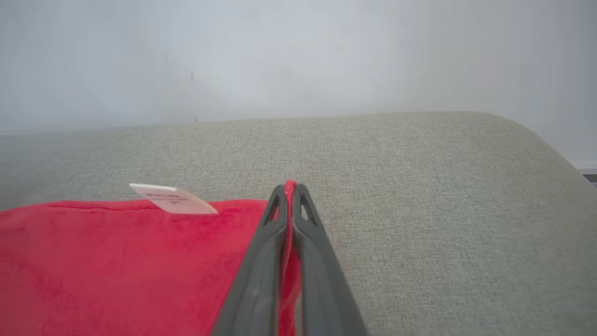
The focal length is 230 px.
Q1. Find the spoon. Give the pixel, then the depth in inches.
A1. no spoon in this image

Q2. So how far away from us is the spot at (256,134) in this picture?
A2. 10.9 inches

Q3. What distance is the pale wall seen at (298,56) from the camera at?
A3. 15.0 inches

